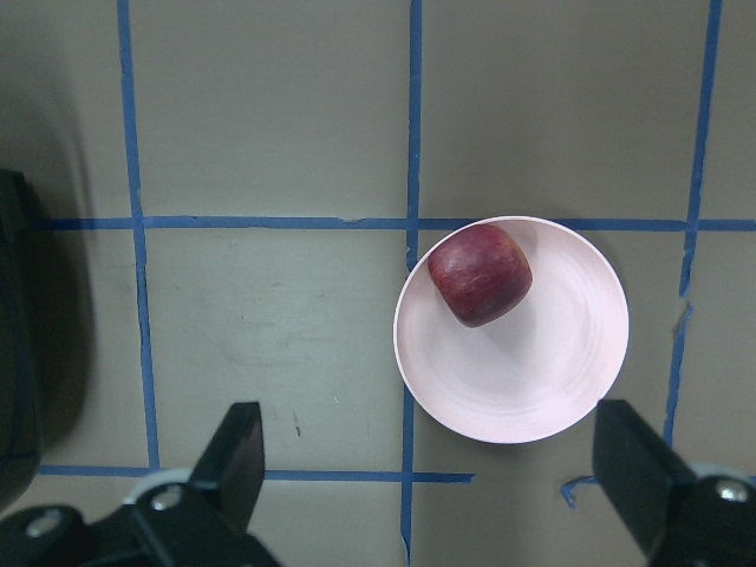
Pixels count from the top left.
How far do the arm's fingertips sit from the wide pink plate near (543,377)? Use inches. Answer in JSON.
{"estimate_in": 14.2}
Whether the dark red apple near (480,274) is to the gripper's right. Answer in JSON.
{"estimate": true}
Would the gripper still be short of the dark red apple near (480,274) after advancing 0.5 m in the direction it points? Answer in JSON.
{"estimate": false}
